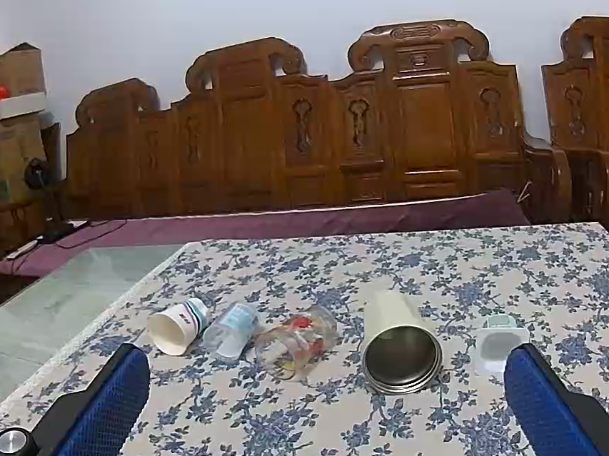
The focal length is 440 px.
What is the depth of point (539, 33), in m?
1.387
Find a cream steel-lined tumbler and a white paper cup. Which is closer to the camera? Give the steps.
Cream steel-lined tumbler: pixel (398, 344), depth ≈ 50.0 cm
White paper cup: pixel (178, 326), depth ≈ 59.8 cm
Depths: 50.0 < 59.8
Closer: cream steel-lined tumbler
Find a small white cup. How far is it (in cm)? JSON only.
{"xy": [499, 344], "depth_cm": 51.3}
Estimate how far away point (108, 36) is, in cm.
183.1
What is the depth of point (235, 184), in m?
1.761
